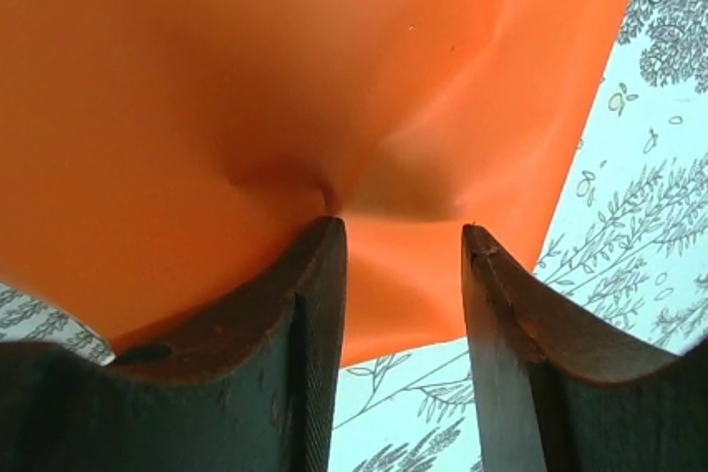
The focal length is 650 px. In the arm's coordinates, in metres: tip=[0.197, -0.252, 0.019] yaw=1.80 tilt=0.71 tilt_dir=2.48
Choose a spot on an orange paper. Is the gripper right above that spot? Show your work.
Orange paper: pixel (204, 2)
Going straight down, the gripper lands at: (378, 215)
Error right in the picture: about -0.035 m
Error up in the picture: about 0.056 m
Picture right, in the arm's axes = (cos(yaw), sin(yaw)) = (cos(1.80), sin(1.80)) = (-0.227, 0.974)
Picture up, in the arm's axes = (-sin(yaw), cos(yaw)) = (-0.974, -0.227)
Move = error right * picture right + error up * picture up = -0.035 * (-0.227, 0.974) + 0.056 * (-0.974, -0.227) = (-0.047, -0.047) m
New position = tip + move = (0.197, -0.252) + (-0.047, -0.047) = (0.150, -0.299) m
Length of the move = sqrt((-0.047)^2 + (-0.047)^2) = 0.066 m
Lined up (within 0.02 m)? 0.066 >= 0.02, so no
